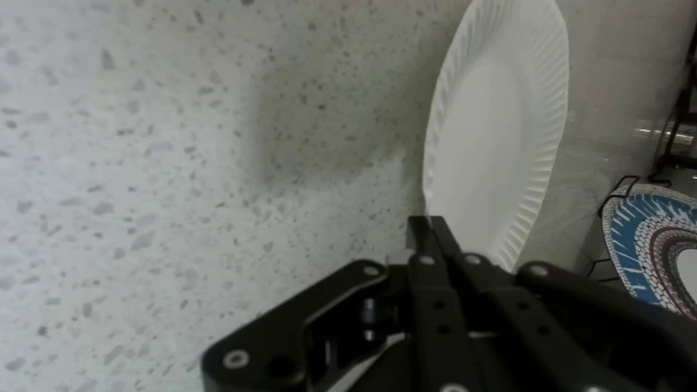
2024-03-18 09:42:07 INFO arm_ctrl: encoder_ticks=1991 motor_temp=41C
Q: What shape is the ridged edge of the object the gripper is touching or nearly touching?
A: Its edge is curved, and it looks like a narrow oval from this angle.
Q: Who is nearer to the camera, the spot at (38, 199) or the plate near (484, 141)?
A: spot at (38, 199)
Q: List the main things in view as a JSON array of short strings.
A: ["speckled countertop", "paper plate", "robot gripper", "patterned round item", "dark wire rack"]
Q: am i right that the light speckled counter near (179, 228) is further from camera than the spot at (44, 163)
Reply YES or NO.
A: YES
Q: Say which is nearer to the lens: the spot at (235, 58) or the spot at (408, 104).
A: spot at (235, 58)
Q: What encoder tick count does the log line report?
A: The log line reports an encoder tick count of 1991.
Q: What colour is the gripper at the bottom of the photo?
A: The gripper is black.
